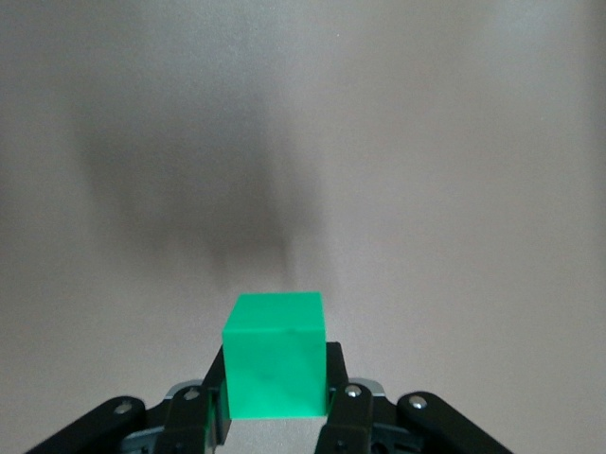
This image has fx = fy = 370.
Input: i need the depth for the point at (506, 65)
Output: The depth is 10.2 inches.
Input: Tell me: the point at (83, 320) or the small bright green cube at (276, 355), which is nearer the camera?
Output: Looks like the small bright green cube at (276, 355).
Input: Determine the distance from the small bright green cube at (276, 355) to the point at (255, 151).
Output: Approximately 5.8 inches.
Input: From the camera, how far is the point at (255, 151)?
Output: Looks like 9.3 inches.
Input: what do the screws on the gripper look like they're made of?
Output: shiny metal
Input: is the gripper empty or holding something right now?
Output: it's holding a green cube between its fingers.
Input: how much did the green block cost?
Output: i can't tell its price from the photo.
